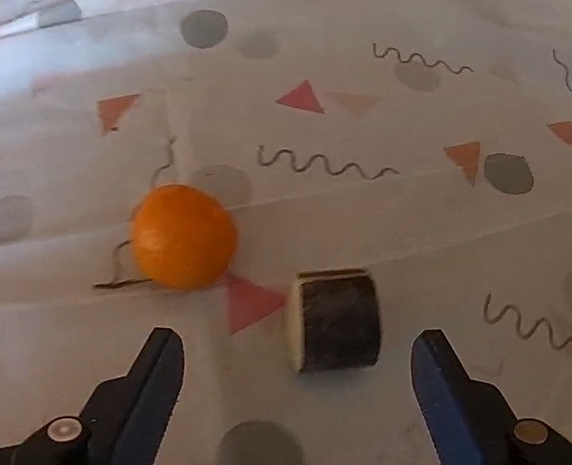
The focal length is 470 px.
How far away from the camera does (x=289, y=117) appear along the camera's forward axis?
24.2 centimetres

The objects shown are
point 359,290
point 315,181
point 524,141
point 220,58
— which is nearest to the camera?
point 359,290

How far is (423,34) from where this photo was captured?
289mm

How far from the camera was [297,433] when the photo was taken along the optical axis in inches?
5.96

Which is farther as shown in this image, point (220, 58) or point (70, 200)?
point (220, 58)

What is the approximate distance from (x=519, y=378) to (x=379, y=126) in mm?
145

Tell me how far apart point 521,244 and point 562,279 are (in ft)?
0.09

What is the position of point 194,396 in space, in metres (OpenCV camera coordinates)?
(-0.032, 0.058, 0.157)

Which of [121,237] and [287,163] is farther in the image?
[287,163]

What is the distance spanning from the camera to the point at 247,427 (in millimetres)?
152

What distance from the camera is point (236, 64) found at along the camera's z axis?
0.26 meters

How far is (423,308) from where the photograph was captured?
183 mm

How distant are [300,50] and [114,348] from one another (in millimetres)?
204

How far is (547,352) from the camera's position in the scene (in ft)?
0.56

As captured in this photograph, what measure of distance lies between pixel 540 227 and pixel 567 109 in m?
0.12

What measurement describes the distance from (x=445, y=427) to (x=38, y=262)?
0.556 ft

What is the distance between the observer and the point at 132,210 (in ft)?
0.66

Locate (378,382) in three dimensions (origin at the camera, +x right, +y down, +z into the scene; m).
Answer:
(0.034, 0.055, 0.164)

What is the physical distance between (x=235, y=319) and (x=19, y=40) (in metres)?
0.22

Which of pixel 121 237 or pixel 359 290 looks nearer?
pixel 359 290

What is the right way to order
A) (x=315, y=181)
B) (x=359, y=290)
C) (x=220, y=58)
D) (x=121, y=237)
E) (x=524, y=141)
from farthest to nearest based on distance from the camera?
(x=220, y=58) > (x=524, y=141) > (x=315, y=181) > (x=121, y=237) > (x=359, y=290)

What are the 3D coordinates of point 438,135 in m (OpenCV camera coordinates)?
(0.082, -0.052, 0.242)

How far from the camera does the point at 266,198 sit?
8.32 inches
